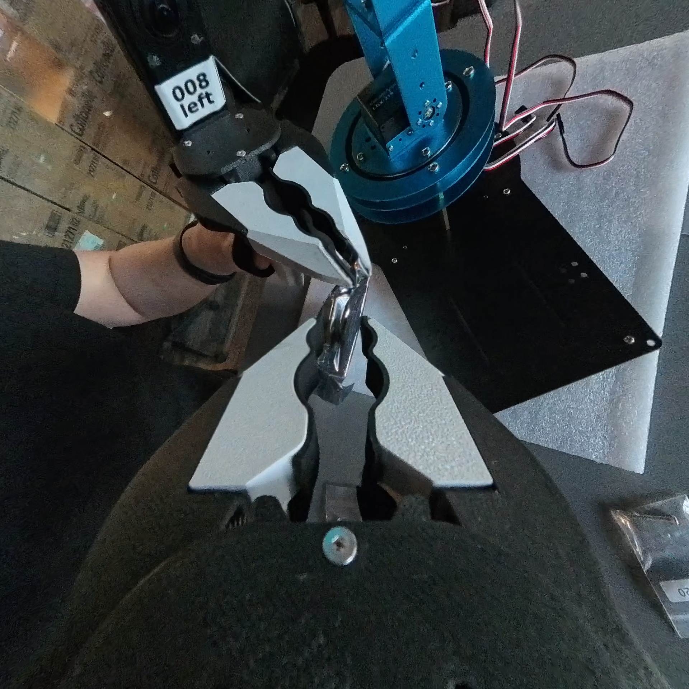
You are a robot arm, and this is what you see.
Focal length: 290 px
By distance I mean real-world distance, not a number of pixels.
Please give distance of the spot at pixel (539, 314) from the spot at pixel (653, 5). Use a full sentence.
distance from the spot at pixel (539, 314) to the spot at pixel (653, 5) is roughly 26.1 cm
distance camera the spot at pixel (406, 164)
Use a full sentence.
The spot at pixel (406, 164) is at a depth of 20.1 cm.
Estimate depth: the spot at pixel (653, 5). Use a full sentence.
The camera sees the spot at pixel (653, 5) at a depth of 22.4 cm.
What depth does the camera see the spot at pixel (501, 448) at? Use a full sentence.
The spot at pixel (501, 448) lies at roughly 7.1 cm from the camera.
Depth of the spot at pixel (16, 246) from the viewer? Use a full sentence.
The distance from the camera to the spot at pixel (16, 246) comes out to 30.9 cm.
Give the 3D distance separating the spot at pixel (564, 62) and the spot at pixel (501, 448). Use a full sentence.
Measured point to point, the spot at pixel (564, 62) and the spot at pixel (501, 448) are 34.5 cm apart.
